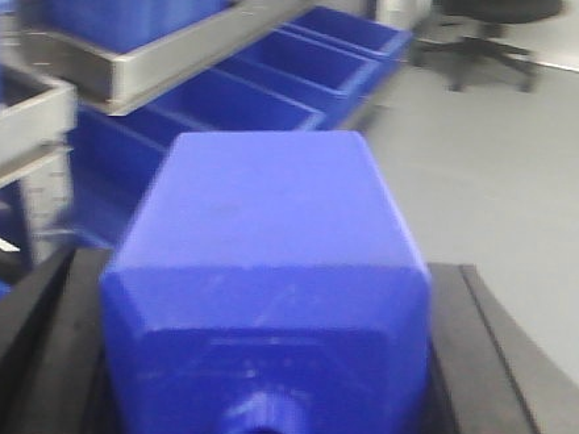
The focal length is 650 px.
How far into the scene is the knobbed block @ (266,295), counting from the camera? Around 8.4 cm.
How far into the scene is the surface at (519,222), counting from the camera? Around 207.6 cm.
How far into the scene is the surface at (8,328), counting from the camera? Around 8.7 cm.
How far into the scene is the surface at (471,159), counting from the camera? Around 242.6 cm.
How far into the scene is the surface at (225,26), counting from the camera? Around 123.3 cm.
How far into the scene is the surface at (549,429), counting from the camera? Around 7.7 cm.
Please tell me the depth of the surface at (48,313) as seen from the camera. Close to 9.6 cm.
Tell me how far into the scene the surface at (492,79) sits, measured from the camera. Looks like 316.4 cm.
